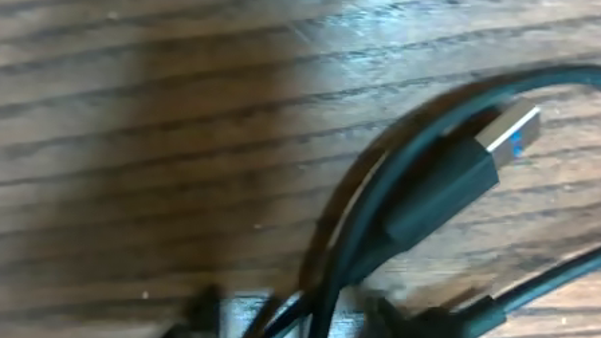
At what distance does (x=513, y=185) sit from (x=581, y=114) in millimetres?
22

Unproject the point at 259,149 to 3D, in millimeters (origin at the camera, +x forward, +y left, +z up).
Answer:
(91, 9, 4)

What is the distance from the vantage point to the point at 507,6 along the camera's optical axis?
89 millimetres

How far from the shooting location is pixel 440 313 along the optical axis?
104 millimetres

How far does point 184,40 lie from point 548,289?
99 mm

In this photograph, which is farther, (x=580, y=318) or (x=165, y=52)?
(x=580, y=318)

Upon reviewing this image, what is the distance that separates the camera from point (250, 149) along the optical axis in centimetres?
9.1

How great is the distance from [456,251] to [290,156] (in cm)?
4.5

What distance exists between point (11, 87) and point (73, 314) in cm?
5.0

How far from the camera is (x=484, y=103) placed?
3.62 inches

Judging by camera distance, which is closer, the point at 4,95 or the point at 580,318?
the point at 4,95

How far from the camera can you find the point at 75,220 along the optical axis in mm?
92

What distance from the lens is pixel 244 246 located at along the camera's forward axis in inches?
3.79

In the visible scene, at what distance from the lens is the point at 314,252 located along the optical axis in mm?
98

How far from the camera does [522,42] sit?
9.1 centimetres

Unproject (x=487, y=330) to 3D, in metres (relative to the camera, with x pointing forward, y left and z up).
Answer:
(0.103, -0.044, -0.038)

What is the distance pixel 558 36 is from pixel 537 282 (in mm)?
56

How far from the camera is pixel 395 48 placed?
8.9 centimetres

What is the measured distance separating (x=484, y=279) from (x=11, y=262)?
10.6cm

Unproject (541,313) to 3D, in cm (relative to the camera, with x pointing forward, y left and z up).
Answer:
(10.8, -5.9, -3.6)
